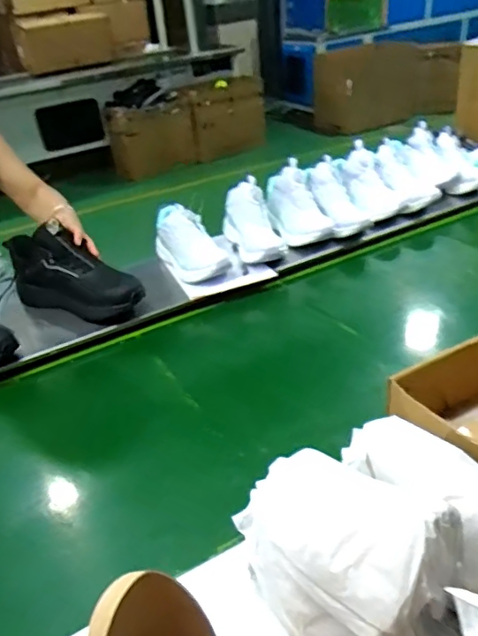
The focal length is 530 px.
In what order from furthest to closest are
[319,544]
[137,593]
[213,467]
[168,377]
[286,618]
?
[168,377]
[213,467]
[286,618]
[319,544]
[137,593]

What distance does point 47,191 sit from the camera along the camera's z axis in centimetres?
130.7

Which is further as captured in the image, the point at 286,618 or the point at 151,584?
the point at 286,618

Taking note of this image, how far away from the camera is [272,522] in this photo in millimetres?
481

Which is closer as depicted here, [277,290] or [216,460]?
[216,460]

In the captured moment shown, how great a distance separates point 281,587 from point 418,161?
1136mm

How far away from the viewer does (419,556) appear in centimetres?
35.7

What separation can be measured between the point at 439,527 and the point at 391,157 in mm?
1111

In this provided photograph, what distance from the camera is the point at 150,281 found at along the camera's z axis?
1.21 metres

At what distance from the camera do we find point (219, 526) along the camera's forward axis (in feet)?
2.13

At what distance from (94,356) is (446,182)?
901 mm

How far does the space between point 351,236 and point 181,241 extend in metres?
0.38

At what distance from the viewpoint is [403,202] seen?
1243 millimetres

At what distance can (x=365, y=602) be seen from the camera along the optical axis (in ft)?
1.22

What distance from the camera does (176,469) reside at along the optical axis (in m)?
0.73

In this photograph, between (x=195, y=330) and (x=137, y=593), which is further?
(x=195, y=330)

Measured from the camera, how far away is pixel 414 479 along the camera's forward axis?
19.69 inches

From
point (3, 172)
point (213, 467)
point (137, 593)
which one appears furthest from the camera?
point (3, 172)

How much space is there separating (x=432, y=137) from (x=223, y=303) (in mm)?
685

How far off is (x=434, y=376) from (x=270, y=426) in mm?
237

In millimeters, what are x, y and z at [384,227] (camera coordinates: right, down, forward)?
(332, -198, 1259)

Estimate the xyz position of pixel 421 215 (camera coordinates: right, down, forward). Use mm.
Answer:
(425, -229, 1296)

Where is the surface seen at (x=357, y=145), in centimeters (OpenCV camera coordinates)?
(27.0, -38.1, 129.5)
